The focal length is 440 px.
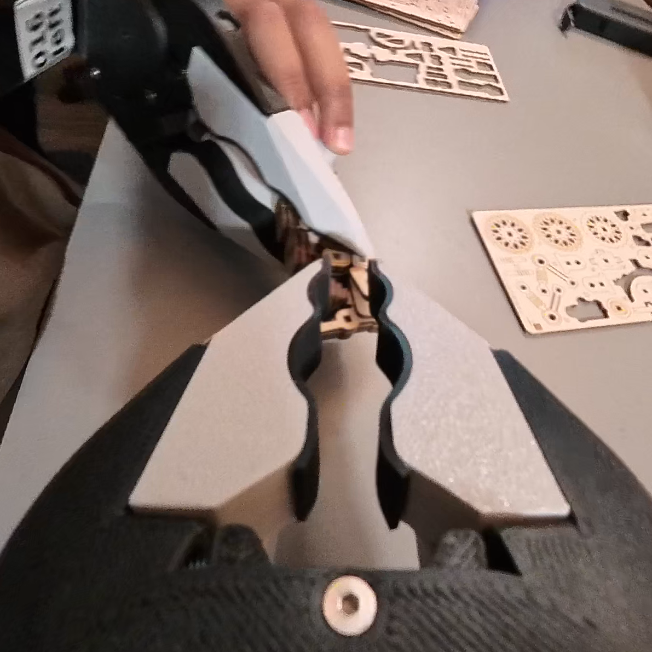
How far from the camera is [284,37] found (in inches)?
6.47

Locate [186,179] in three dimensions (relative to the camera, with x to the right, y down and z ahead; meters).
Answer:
(-0.066, -0.072, 0.212)

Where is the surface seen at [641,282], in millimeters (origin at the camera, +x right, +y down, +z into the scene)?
(197, -30, 261)

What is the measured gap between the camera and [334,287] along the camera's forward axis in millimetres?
176

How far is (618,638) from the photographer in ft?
0.16

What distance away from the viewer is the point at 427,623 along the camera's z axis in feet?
0.16

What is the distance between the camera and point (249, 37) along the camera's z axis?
6.48 inches

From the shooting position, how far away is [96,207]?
24.5 cm

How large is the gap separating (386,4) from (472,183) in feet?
0.78

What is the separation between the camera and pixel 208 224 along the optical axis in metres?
0.22

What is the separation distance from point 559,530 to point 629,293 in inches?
9.93

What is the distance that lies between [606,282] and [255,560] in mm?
274

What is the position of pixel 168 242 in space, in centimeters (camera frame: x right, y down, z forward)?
(-8.3, -4.7, 23.8)

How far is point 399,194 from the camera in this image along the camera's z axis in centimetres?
27.9

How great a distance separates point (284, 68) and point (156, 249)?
0.381ft

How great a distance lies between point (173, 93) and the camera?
7.39 inches
